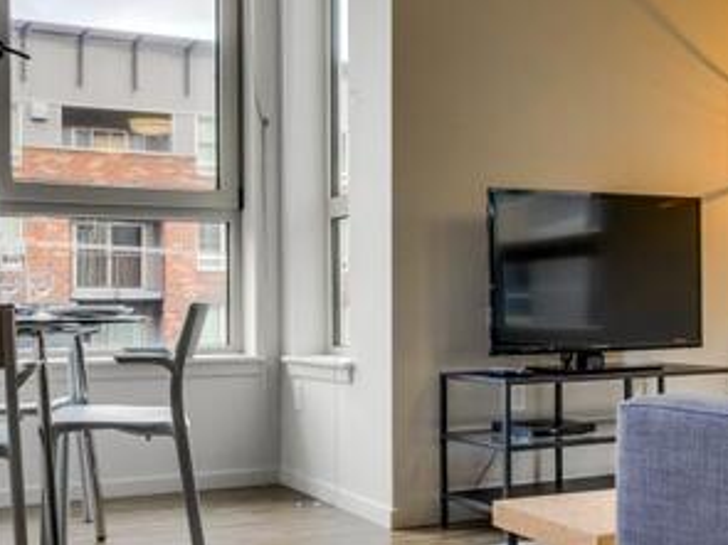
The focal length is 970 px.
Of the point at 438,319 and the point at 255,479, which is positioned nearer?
the point at 438,319

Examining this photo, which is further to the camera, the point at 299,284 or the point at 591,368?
the point at 299,284

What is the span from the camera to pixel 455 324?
364 cm

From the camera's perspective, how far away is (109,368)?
157 inches

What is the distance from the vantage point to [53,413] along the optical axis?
2.84m

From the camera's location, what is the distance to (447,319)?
362cm

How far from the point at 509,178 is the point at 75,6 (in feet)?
6.48

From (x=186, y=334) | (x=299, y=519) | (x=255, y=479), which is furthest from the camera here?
(x=255, y=479)

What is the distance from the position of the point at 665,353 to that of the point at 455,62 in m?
1.59

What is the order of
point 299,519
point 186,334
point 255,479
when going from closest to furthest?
point 186,334 → point 299,519 → point 255,479

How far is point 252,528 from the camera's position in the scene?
3386 mm

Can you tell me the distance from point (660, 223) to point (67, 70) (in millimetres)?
2487

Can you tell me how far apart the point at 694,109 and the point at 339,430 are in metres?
2.03

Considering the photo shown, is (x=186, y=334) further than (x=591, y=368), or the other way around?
(x=591, y=368)

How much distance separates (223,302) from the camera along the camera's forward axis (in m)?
4.39

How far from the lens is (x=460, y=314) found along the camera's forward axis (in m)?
3.65

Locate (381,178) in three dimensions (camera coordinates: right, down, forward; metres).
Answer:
(0.06, -0.34, 3.60)

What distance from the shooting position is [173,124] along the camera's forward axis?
14.1ft

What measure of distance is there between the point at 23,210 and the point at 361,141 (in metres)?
1.43

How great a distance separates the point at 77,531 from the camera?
3327 mm

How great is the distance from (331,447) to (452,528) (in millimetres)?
660

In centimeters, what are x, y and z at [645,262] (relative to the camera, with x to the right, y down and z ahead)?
(107, -3, 379)

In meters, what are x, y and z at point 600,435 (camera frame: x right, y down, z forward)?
(0.91, 0.64, 3.79)
